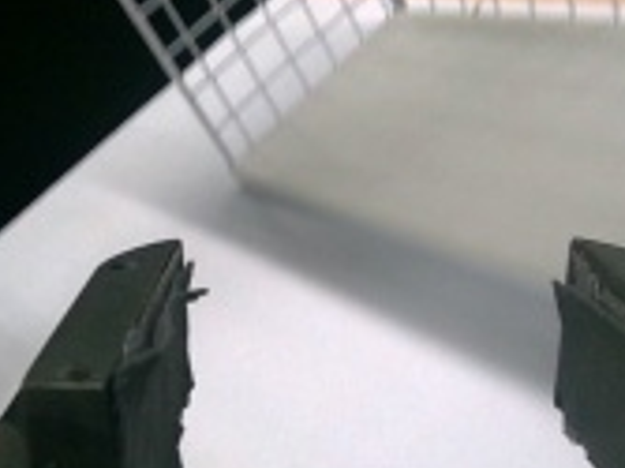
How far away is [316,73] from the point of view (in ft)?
1.642

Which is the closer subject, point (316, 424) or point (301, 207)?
point (316, 424)

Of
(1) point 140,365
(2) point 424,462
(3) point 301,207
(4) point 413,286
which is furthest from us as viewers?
(3) point 301,207

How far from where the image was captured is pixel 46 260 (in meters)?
0.512

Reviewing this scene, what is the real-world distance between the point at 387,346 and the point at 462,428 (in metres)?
0.055

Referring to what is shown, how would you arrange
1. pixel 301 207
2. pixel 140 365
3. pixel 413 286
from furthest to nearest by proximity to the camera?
pixel 301 207 → pixel 413 286 → pixel 140 365

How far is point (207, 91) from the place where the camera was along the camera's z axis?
0.575m

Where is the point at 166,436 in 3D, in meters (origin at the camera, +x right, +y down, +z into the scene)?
(-0.016, 0.022, 0.087)

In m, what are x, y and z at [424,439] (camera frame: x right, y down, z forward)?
(0.040, 0.075, 0.293)

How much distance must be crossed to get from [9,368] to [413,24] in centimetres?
30.5

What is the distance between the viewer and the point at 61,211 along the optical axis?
55.1cm

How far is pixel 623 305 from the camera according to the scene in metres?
0.088

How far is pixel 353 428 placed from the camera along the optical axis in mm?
311

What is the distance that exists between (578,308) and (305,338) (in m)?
0.268

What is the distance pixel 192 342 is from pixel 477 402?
152 millimetres

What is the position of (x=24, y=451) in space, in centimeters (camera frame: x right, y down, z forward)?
(-2.4, 1.8, 6.7)

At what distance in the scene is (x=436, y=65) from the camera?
443mm

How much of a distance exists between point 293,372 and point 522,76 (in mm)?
182

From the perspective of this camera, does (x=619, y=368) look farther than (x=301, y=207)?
No

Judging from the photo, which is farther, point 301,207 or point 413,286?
point 301,207

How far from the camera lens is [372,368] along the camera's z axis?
0.328 metres

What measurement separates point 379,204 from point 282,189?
0.069m

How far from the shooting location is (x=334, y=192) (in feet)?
1.315
